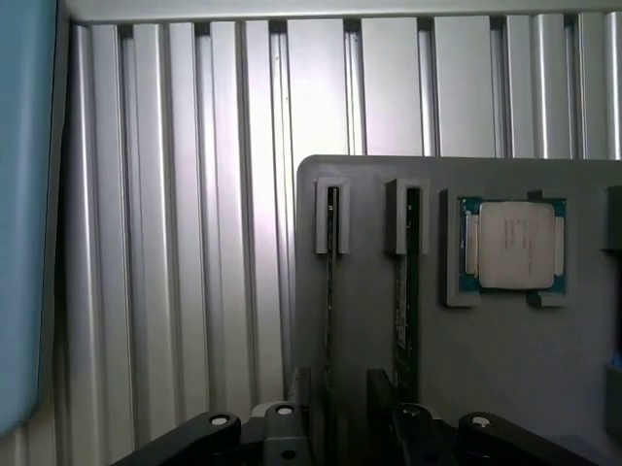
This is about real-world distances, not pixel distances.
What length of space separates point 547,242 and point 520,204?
0.075ft

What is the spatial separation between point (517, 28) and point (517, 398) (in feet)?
0.652

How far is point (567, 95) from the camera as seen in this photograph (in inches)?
8.17

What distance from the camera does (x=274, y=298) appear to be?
0.204m

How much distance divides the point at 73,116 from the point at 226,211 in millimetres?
95

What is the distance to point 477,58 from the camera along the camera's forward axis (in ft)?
0.676

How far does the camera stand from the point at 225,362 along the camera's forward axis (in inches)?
8.00

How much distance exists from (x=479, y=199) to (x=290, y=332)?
0.385 ft

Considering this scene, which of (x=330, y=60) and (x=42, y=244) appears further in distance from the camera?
(x=330, y=60)

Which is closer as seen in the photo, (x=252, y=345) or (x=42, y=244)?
(x=42, y=244)

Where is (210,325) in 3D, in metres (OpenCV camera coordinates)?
(-0.053, 0.047, 0.204)

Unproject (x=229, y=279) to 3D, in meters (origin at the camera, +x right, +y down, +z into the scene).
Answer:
(-0.043, 0.022, 0.203)

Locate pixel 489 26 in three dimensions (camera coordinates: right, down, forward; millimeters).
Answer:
(98, -115, 206)

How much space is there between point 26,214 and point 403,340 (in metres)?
0.179

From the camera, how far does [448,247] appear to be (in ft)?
0.615

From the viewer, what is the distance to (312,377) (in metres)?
0.195

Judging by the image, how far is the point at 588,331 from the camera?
0.647ft

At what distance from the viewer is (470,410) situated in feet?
0.643

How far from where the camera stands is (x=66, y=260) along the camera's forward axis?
199mm

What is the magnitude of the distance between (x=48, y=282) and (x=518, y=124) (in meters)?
0.250

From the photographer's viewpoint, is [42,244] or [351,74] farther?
[351,74]
